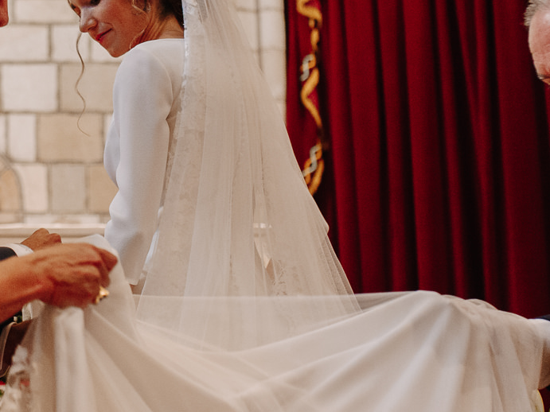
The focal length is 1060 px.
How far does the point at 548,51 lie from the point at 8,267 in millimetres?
1250

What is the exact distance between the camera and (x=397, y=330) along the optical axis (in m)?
2.06

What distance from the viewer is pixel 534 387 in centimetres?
221

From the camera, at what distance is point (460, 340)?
2054 millimetres

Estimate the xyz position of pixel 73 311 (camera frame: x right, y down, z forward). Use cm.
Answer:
(-31, 16, 161)

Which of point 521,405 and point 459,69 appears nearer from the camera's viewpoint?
point 521,405

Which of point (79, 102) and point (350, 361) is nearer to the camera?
point (350, 361)

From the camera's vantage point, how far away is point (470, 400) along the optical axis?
2.03 m

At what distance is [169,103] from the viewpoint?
2600 mm

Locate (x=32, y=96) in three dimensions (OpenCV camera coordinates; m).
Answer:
(-1.66, -0.75, 7.13)

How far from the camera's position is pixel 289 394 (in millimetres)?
1914

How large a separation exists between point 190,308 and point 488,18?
489cm

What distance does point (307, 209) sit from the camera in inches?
103

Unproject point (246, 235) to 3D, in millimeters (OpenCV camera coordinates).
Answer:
(-71, 70, 2536)

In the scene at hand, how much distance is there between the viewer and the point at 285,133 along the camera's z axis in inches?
105

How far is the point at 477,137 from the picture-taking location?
6.53 meters

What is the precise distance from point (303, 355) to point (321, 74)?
16.2 ft

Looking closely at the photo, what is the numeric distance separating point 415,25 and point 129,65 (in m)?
4.31

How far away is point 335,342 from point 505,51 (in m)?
4.82

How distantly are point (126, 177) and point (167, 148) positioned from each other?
0.13m
